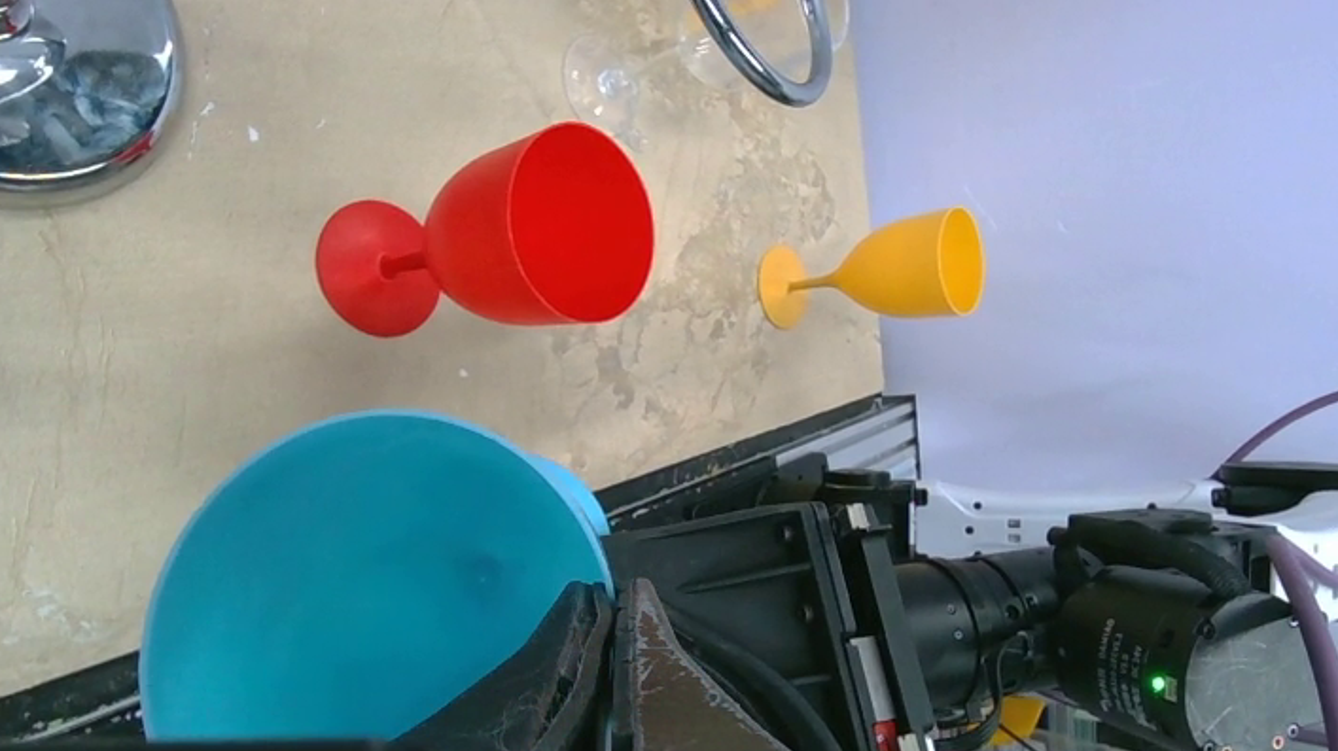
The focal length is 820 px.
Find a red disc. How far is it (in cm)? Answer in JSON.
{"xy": [381, 290], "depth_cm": 44.6}
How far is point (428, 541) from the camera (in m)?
0.187
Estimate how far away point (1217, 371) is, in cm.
70.2
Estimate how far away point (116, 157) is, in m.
0.342
